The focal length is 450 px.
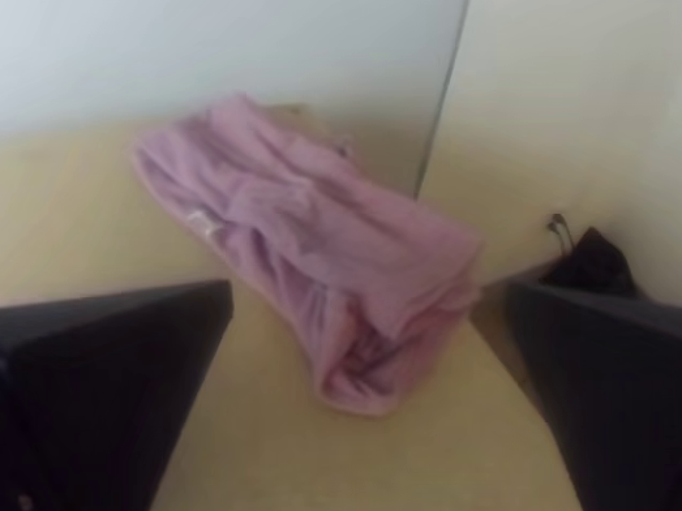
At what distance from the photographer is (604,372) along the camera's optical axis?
67 mm

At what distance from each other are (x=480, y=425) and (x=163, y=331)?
22.8 centimetres

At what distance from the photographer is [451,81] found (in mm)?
716

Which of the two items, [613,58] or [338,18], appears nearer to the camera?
[338,18]

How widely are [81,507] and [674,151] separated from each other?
1.574 metres

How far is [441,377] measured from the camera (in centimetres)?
27.5

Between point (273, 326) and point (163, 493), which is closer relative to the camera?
point (163, 493)

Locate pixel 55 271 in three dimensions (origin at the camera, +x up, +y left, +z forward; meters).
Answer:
(-0.021, 0.212, 0.285)

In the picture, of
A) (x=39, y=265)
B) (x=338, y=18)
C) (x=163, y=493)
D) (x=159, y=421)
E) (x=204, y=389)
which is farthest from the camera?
(x=338, y=18)

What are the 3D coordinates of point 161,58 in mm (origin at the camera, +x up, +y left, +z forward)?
(242, 236, 500)

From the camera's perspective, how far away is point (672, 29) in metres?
0.842

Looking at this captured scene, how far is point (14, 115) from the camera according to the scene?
1.503 ft

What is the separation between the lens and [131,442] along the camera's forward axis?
0.228ft

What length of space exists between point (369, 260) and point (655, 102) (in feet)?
4.148

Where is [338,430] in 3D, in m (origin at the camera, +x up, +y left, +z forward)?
(-0.101, 0.003, 0.244)

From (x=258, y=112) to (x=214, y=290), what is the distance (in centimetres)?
33.4

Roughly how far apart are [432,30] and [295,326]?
1.815 feet

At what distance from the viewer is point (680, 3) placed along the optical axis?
2.565 ft

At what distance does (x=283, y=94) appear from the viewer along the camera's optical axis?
614 millimetres

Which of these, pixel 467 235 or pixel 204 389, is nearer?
pixel 204 389

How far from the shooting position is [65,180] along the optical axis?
1.156 feet

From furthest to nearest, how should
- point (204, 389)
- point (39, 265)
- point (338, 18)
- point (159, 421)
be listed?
point (338, 18) > point (39, 265) > point (204, 389) > point (159, 421)

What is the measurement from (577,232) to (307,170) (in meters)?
1.306
